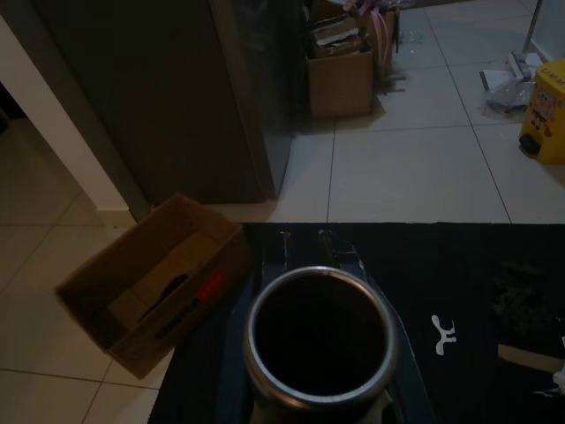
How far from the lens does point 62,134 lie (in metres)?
1.10

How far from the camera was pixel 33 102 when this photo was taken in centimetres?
102.9

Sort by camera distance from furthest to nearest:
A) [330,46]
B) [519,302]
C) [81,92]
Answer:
[330,46] → [81,92] → [519,302]

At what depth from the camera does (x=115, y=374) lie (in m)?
1.00

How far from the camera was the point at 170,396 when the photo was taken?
892 millimetres

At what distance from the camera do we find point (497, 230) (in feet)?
3.43

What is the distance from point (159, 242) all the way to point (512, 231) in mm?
1098

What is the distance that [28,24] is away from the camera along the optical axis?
929mm

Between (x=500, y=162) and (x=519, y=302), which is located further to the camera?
(x=500, y=162)

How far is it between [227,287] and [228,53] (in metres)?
0.65

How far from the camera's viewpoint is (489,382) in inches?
30.68

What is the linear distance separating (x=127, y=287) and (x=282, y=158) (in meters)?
0.70

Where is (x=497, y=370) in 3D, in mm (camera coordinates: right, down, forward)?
(486, 350, 793)

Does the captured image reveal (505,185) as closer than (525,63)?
Yes

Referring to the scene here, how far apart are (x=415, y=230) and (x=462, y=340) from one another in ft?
1.17

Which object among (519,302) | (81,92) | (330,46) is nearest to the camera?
(519,302)

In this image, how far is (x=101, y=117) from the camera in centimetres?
111.6

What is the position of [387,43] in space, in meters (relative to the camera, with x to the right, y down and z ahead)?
(0.470, -0.755, 1.556)

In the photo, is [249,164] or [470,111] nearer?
[249,164]

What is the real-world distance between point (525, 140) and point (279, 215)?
0.91 metres

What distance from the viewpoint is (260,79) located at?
1093 mm

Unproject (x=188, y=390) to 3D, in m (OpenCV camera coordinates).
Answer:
(-0.234, 0.442, 0.889)

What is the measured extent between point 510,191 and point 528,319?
1.620ft
